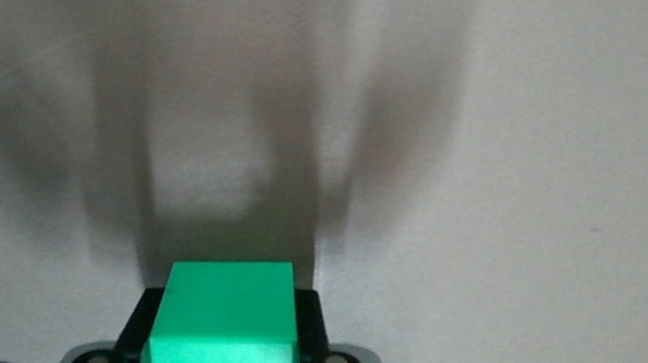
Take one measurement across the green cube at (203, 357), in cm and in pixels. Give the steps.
Real size ≈ 3.6 cm
Edge pixels: (145, 357), (297, 357)
Size in the image = 297 - 145 = 152 px
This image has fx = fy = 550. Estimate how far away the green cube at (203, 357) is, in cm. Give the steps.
Depth = focal length · real size / size in the image = 550 · 3.6 / 152 = 13.0 cm
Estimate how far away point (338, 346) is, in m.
0.168
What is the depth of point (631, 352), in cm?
17.5
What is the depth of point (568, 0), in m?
0.135
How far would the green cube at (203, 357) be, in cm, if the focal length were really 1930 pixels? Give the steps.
Depth = focal length · real size / size in the image = 1930 · 3.6 / 152 = 45.7 cm
